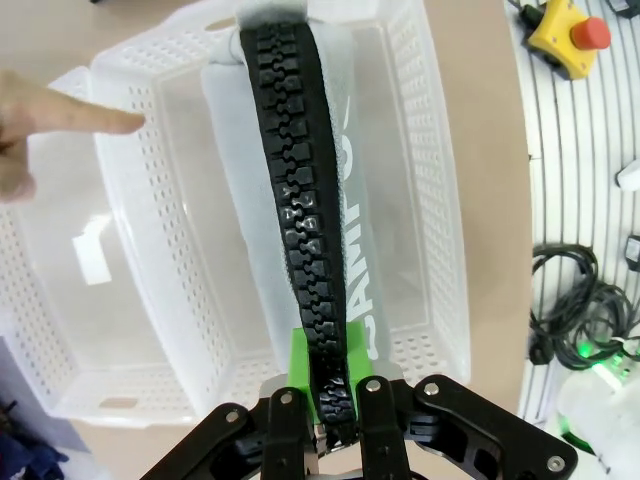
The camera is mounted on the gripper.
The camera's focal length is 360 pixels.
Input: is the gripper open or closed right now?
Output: closed on the zipper
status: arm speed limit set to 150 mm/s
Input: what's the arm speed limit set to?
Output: 150 mm/s
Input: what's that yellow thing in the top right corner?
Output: a yellow box with a red button
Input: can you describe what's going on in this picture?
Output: a gripper with black arms and green pads is holding a chunky black zipper that's attached to a light grey fabric item with white lettering. white plastic baskets sit underneath on a tan surface, and a hand is pointing in from the left. off to the right there are some black cables and a yellow box with a red button.
Input: What depth would a depth sensor at the camera report for the black zipper at x=297, y=190? I need it in centimeters.
Output: 12.6 cm.
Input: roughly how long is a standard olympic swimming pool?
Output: an olympic swimming pool is 50 metres long.
